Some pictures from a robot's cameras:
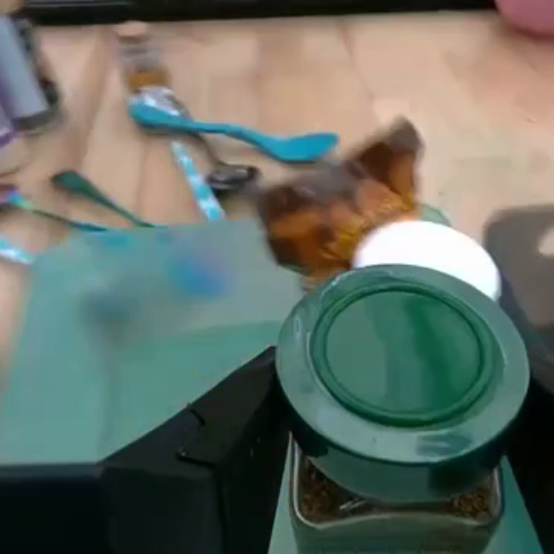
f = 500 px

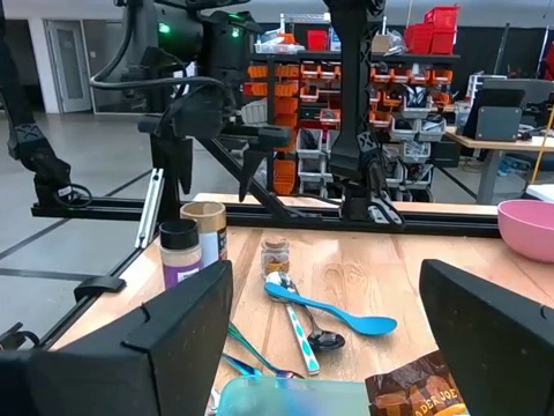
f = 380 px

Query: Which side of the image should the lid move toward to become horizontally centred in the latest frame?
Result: right
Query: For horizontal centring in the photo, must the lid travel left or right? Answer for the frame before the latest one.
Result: left
